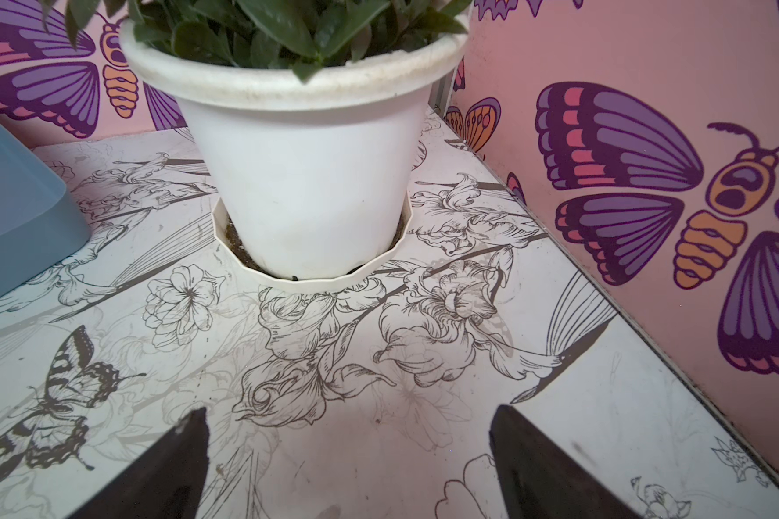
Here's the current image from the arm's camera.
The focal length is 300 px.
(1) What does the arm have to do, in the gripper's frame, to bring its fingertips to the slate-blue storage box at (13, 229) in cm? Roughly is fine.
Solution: 23 centimetres left; 2 centimetres up; 12 centimetres forward
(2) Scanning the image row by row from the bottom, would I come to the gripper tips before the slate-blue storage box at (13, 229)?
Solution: yes
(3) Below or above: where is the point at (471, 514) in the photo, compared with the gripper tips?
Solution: below
